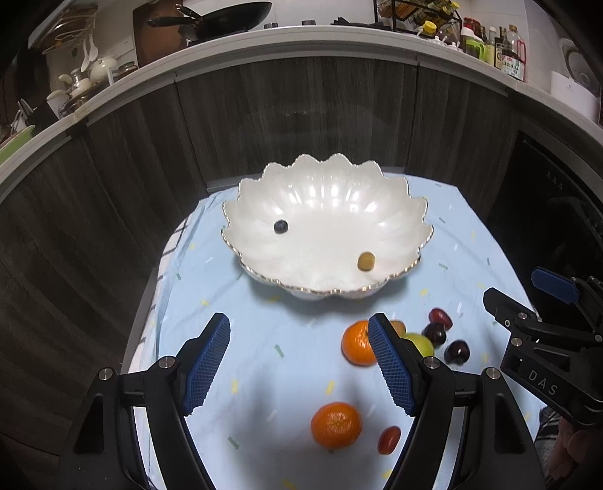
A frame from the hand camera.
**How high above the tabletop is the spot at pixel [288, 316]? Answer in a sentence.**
The spot at pixel [288, 316] is 0 millimetres above the tabletop.

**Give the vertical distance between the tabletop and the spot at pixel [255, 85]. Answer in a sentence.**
The spot at pixel [255, 85] is 190 millimetres above the tabletop.

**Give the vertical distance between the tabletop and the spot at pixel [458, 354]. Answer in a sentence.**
The spot at pixel [458, 354] is 18 millimetres above the tabletop.

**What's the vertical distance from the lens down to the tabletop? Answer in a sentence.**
The lens's height over the tabletop is 239 millimetres.

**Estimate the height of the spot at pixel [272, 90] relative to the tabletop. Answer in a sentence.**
The spot at pixel [272, 90] is 173 millimetres above the tabletop.

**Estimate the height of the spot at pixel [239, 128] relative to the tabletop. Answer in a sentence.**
Relative to the tabletop, the height of the spot at pixel [239, 128] is 86 millimetres.

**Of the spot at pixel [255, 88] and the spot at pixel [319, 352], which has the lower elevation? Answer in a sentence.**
The one that's lower is the spot at pixel [319, 352].

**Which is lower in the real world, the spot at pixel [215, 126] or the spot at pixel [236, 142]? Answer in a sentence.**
The one that's lower is the spot at pixel [236, 142].

